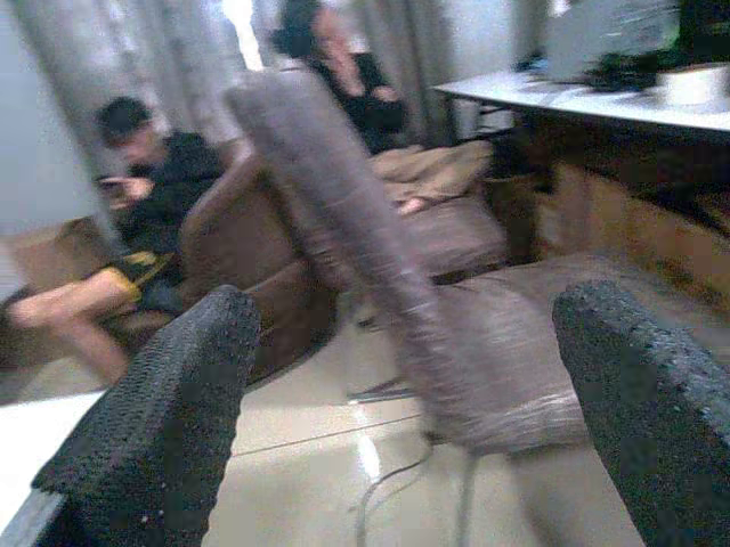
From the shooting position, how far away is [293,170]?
50.6 centimetres

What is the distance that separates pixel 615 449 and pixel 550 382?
639 mm

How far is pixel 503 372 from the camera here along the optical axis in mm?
707

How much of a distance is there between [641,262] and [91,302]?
131.1cm

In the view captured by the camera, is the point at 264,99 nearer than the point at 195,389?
No

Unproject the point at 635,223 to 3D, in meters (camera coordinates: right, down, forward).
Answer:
(0.530, -0.099, 0.913)

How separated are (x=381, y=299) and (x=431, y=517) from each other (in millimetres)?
620

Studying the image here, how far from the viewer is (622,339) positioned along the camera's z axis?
0.076 metres

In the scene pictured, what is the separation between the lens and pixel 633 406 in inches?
2.88

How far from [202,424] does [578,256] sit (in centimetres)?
98.6

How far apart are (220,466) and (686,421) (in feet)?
0.239

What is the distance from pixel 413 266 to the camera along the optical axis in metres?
0.572

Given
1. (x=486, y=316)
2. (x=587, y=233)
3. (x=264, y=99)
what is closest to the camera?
(x=264, y=99)

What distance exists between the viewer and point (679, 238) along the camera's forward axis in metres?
0.814

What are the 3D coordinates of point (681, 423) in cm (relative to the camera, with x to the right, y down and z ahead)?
(4.2, 2.0, 6.2)

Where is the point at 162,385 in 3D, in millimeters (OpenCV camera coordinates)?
(-29, 16, 66)

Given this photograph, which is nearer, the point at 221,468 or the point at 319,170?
the point at 221,468

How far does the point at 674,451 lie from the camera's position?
0.210 feet

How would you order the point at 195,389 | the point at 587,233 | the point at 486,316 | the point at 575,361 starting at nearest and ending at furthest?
the point at 195,389 < the point at 575,361 < the point at 486,316 < the point at 587,233

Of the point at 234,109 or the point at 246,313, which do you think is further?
the point at 234,109

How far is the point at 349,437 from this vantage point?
46.30 inches

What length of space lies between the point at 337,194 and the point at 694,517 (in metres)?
0.472

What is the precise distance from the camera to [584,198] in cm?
110.4
